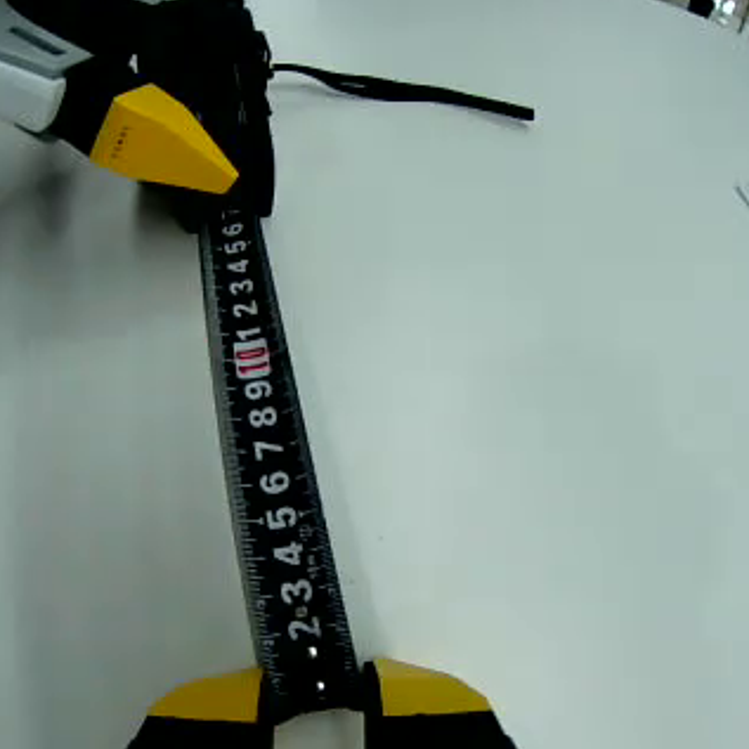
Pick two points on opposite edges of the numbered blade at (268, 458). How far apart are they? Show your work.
Physical size ≈ 2.2 cm
Opposite edges: (226, 465), (308, 453)
Size in the image = √((308 - 226)² + (465 - 453)²) = 83 px
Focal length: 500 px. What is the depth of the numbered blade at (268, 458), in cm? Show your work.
Distance = focal length × physical size / size in the image = 500 × 2.2 / 83 = 13.3 cm
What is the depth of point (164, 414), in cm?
15.4
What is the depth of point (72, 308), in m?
0.17
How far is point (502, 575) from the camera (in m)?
0.13
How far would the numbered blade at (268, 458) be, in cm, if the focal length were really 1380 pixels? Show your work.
Distance = focal length × physical size / size in the image = 1380 × 2.2 / 83 = 36.6 cm
